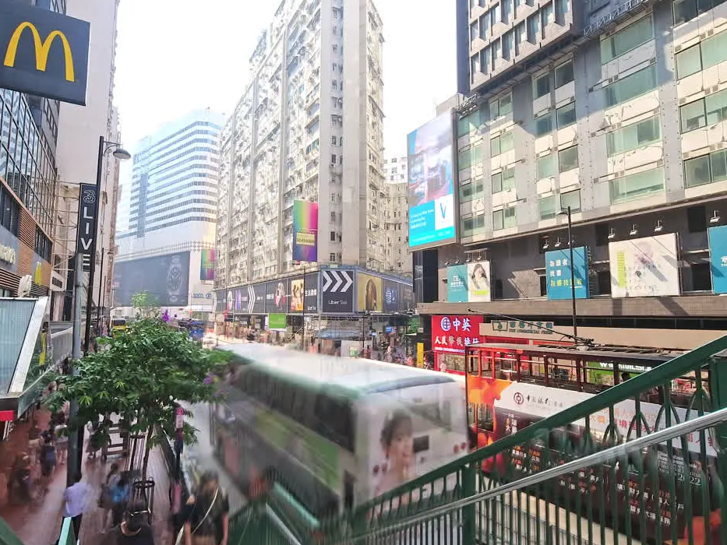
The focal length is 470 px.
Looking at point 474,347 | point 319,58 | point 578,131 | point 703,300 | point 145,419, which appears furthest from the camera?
point 319,58

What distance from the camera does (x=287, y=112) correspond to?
199 feet

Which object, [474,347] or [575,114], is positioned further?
[575,114]

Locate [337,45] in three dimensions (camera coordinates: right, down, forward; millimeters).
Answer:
(-3093, -26317, 54183)

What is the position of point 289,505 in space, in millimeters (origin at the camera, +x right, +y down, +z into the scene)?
(-1294, 4030, 8034)

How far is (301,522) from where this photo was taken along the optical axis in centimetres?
731

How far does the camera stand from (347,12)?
54.1m

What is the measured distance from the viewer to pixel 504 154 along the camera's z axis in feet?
99.8

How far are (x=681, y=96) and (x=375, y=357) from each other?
81.7ft

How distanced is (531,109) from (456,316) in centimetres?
1381

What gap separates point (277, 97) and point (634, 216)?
1989 inches

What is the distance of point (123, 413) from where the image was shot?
29.6 feet

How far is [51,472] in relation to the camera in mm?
11839

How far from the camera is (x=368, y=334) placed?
49.6 metres

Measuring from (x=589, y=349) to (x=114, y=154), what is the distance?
16.0 metres

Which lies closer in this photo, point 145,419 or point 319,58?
point 145,419

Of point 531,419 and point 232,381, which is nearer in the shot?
point 531,419

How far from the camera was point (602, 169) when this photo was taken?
24.7m

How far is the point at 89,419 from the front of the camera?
8653mm

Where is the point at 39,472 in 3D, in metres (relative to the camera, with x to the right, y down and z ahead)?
(-8.61, 5.33, 11.92)

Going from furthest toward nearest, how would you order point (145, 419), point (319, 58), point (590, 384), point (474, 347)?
point (319, 58), point (474, 347), point (590, 384), point (145, 419)

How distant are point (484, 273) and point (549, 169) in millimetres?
7553

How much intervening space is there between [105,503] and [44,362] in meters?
3.36
